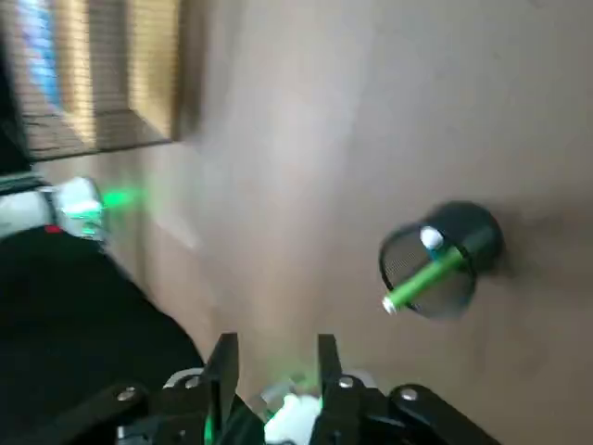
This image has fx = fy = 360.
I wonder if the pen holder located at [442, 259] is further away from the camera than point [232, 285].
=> no
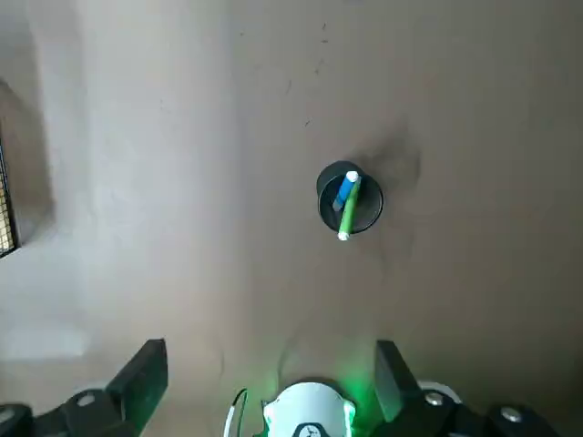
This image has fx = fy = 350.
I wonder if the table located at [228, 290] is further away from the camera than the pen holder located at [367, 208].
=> yes
